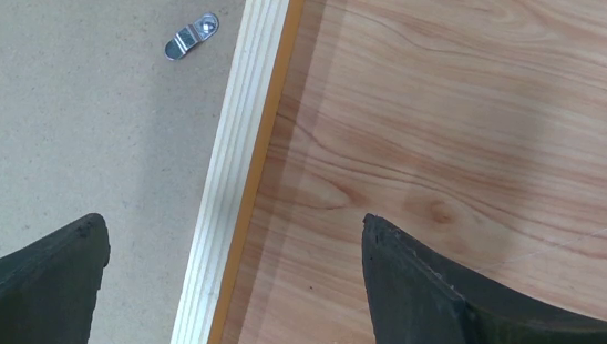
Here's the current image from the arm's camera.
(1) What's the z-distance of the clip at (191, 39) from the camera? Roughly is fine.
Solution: 17 centimeters
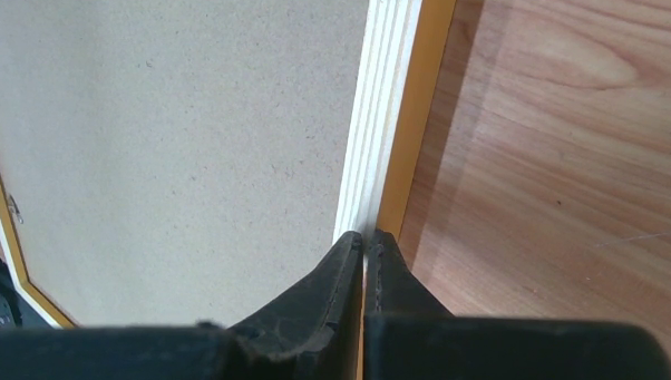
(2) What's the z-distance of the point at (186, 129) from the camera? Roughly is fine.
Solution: 22 centimeters
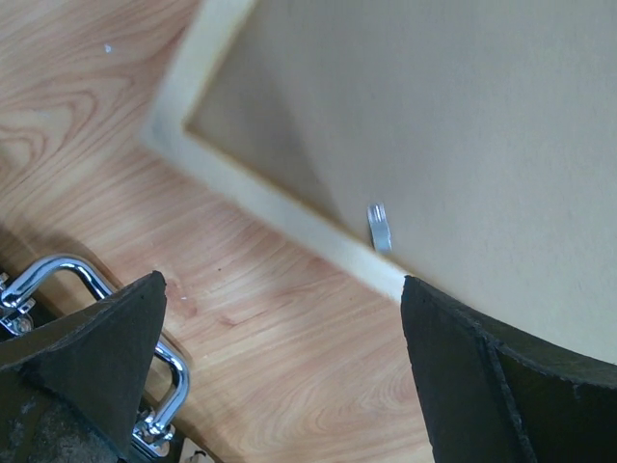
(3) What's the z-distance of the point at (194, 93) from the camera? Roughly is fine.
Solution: 17 centimeters
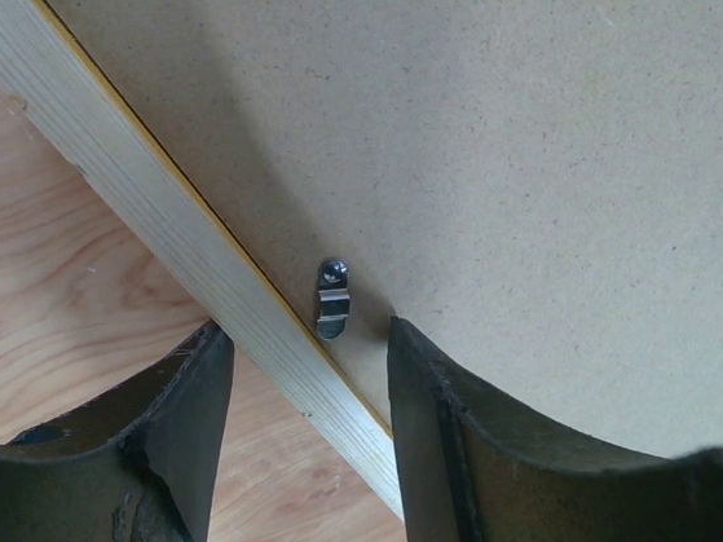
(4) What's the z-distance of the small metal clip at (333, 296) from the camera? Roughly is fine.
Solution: 15 centimeters
